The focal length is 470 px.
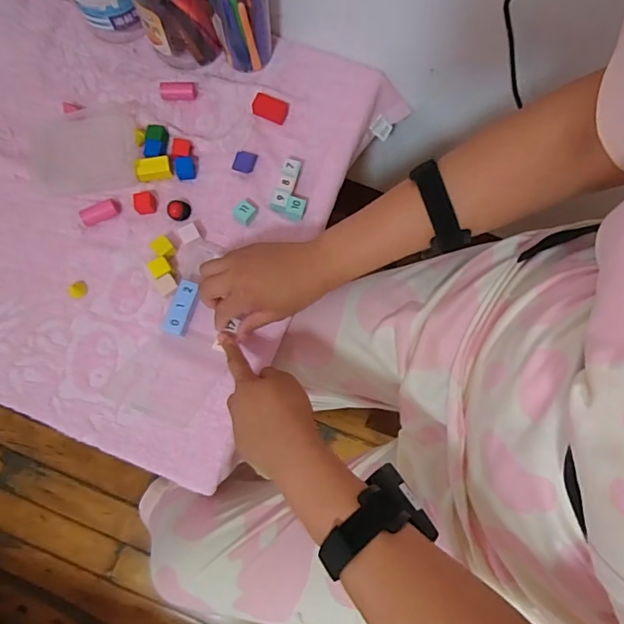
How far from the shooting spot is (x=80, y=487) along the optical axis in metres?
1.045

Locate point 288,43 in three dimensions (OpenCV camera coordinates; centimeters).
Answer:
(-3.1, -36.5, 64.0)

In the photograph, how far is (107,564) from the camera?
1008mm

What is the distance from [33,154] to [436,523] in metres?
0.637

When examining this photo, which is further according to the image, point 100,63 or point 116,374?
point 100,63

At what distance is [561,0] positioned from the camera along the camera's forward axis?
42.5 centimetres

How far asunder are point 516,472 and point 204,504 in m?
0.361

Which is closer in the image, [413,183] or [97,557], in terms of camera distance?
[413,183]

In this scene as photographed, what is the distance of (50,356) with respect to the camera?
55.5 centimetres

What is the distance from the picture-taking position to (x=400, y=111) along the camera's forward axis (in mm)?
669

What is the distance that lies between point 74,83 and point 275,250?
40.5 centimetres

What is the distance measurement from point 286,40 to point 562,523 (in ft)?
2.111

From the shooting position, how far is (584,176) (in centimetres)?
36.3

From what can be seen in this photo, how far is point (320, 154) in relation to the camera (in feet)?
1.971

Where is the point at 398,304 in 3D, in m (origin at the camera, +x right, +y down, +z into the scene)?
(0.095, -0.008, 0.519)

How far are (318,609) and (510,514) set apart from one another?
23.8 centimetres

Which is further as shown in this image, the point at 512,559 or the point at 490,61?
the point at 490,61

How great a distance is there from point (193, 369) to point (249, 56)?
415 mm

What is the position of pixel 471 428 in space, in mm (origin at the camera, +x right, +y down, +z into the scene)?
(143, 104, 422)

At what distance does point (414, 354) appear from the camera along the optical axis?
0.494m

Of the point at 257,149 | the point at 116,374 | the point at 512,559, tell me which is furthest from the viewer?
the point at 257,149

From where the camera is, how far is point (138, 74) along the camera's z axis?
635 mm

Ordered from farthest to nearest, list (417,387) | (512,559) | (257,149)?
1. (257,149)
2. (417,387)
3. (512,559)
